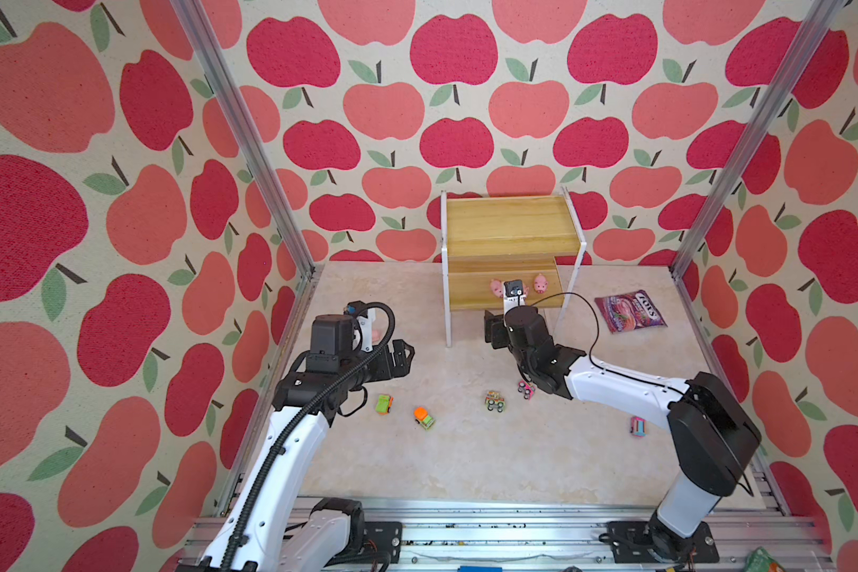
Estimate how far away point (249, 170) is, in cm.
96.8
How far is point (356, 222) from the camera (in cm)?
114.1
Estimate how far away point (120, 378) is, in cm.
60.8
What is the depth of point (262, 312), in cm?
102.4
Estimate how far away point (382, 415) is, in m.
0.93
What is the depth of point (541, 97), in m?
0.90
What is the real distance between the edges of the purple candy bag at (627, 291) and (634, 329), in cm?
11.9
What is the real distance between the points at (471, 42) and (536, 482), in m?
0.94
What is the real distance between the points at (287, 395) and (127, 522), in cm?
39.6
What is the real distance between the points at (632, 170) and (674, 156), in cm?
10.2
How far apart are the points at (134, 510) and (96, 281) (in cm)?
38.0
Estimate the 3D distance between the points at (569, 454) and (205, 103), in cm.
108.2
